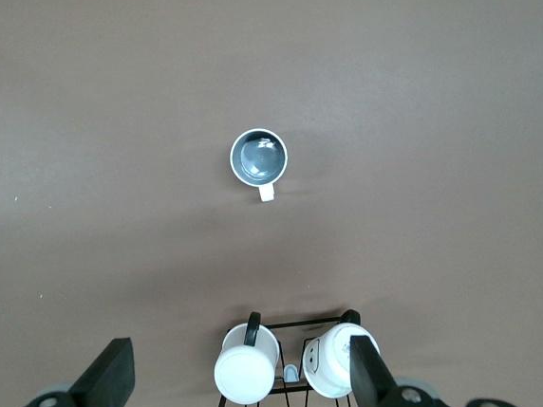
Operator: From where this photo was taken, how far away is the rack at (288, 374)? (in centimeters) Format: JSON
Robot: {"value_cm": 52.5}
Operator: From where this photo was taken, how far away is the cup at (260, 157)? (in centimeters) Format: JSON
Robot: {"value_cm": 62.0}
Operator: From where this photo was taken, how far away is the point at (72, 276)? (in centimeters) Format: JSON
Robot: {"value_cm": 66.8}
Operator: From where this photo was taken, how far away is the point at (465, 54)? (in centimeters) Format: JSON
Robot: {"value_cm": 58.7}
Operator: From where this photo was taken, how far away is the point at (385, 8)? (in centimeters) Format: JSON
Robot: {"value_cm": 58.1}
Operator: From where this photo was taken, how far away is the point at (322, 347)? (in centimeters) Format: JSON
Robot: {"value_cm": 53.3}
